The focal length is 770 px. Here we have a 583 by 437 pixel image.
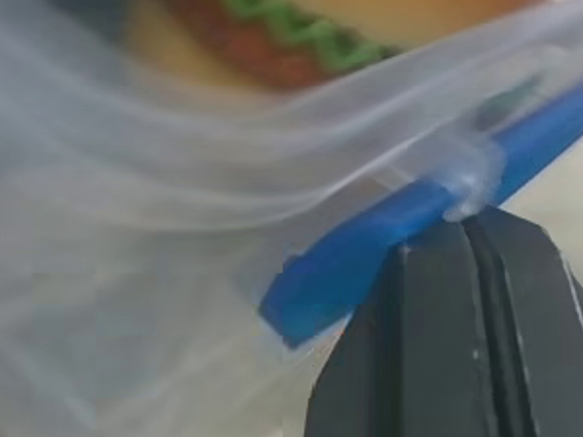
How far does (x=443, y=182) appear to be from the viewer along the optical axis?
91 mm

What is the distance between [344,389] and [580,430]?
20mm

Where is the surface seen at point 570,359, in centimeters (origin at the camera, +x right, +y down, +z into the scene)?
(2.4, 1.2, 6.4)

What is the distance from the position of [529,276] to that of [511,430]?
1.7 centimetres

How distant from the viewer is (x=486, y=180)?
9.7 centimetres

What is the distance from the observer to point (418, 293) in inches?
2.78

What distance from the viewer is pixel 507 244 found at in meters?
0.08

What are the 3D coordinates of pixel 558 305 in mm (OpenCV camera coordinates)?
(25, 8, 69)

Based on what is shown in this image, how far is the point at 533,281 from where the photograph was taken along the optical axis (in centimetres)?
7.2

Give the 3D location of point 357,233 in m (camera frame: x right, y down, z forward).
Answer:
(0.008, 0.002, 0.086)

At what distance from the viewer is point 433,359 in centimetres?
6.5

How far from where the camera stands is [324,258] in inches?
3.47

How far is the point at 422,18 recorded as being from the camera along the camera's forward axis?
0.417ft

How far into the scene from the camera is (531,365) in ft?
0.21
